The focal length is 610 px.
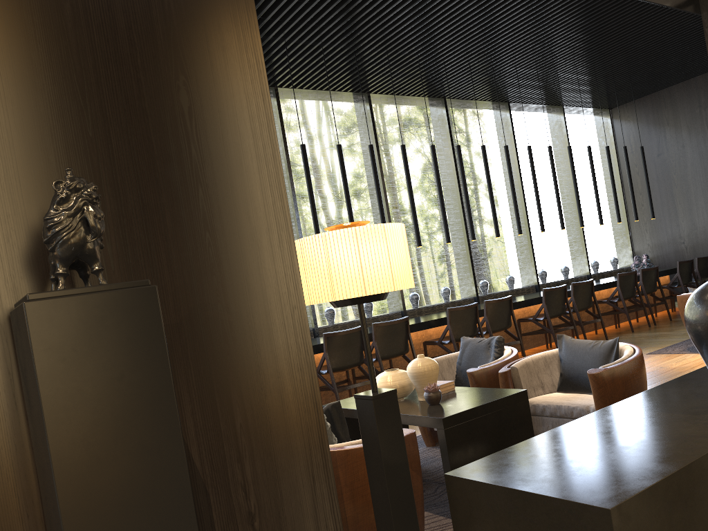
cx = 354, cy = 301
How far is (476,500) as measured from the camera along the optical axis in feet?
5.95

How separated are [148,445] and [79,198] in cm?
49

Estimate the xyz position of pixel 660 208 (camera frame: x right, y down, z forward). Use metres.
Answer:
(5.82, -1.77, 11.61)

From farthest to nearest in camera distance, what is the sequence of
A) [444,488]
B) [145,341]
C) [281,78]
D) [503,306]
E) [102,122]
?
[281,78] > [503,306] > [444,488] > [102,122] > [145,341]

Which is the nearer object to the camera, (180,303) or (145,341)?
(145,341)

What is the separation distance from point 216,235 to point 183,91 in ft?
1.25

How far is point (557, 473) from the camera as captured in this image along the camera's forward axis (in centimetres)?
175

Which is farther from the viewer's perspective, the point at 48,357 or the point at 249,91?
the point at 249,91

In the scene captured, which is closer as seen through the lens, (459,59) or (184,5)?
(184,5)

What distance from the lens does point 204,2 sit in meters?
1.64

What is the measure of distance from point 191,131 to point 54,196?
51cm

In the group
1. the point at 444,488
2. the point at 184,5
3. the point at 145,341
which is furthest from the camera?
the point at 444,488

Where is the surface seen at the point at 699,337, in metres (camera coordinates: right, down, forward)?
(1.19, 0.12, 2.10)

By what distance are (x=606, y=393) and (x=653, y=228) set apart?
32.9ft

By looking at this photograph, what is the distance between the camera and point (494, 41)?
760 centimetres

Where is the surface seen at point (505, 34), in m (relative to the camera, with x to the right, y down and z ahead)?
(1.84, -3.25, 7.46)

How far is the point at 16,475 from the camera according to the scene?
1.31 metres

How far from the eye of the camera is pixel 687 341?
6.85m

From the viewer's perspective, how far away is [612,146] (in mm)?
12172

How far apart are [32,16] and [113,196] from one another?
1.43ft

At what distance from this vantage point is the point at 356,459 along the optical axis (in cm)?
223

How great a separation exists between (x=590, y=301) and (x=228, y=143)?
24.0ft

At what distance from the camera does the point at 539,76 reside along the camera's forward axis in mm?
9286
